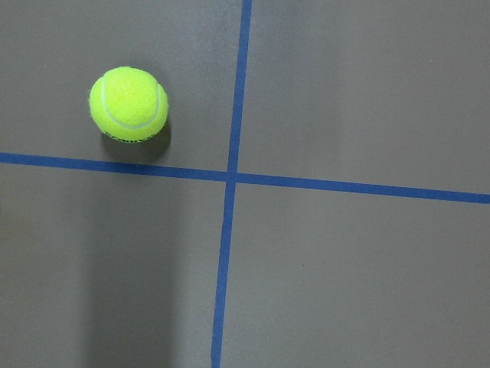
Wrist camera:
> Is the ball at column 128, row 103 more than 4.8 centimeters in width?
Yes
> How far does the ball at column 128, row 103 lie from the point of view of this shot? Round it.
30 centimeters
